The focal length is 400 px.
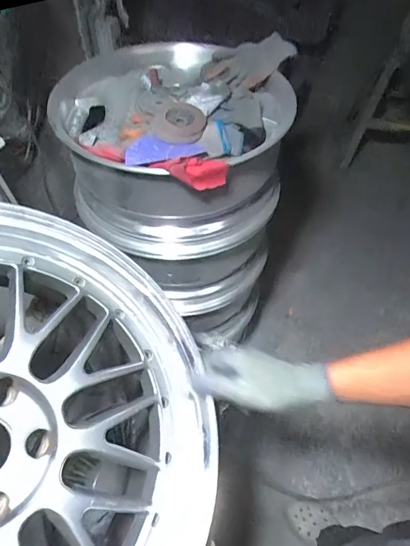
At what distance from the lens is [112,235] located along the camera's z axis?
0.849 m

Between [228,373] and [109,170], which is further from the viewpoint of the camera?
[109,170]

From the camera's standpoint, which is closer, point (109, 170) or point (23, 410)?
point (23, 410)

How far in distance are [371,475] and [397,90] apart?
1517mm

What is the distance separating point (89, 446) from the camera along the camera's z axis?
17.04 inches

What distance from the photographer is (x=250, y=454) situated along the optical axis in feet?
3.810

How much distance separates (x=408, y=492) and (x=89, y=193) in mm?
1127

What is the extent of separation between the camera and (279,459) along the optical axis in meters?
1.157

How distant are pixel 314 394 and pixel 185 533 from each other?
0.214 meters

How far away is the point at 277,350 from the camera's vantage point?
1.446m

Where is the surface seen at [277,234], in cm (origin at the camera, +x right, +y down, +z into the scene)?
(27.5, -14.5, 151.0)

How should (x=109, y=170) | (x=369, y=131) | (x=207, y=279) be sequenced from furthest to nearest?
(x=369, y=131), (x=207, y=279), (x=109, y=170)

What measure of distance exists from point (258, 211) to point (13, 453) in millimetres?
638

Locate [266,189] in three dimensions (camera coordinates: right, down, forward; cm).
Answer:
(13.1, -17.7, 84.4)

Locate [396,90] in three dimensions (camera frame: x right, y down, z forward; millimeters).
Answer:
(816, -782, 1703)

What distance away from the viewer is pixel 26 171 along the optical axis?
960 millimetres

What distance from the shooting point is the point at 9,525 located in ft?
1.239

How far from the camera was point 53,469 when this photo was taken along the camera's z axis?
41.3cm

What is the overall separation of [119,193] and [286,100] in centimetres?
38.0

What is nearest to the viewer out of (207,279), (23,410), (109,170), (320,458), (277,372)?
(23,410)

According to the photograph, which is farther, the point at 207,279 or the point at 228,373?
the point at 207,279

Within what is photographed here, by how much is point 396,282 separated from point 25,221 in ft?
5.365

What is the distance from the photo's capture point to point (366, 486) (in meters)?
1.112
